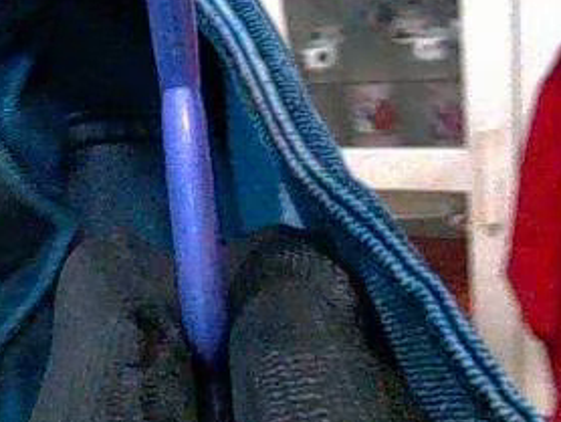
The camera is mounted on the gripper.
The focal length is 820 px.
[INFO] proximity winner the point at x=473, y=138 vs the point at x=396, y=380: The point at x=396, y=380.
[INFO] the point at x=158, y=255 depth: 3.4 in.
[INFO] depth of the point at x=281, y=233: 3.5 in.
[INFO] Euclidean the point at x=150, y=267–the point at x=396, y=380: 1.1 in.
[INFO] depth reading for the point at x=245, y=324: 2.9 in.
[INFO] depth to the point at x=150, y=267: 3.3 in.
